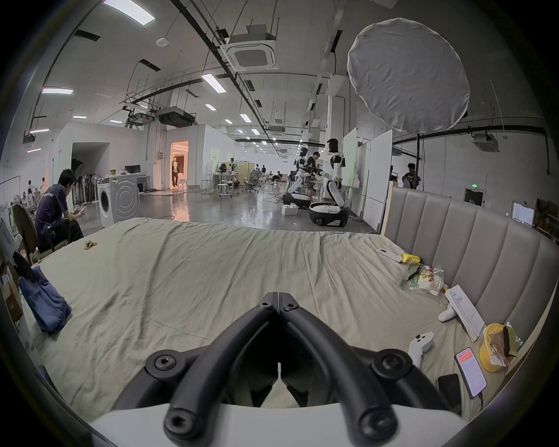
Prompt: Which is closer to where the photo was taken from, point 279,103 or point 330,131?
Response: Point 330,131

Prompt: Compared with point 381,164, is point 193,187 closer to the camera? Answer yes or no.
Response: No

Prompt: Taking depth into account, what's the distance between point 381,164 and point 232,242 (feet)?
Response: About 9.2 ft

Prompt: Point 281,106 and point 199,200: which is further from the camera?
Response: Point 281,106

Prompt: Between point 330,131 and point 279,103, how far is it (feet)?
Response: About 10.1 ft

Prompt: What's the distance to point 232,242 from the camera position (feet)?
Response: About 2.6 ft

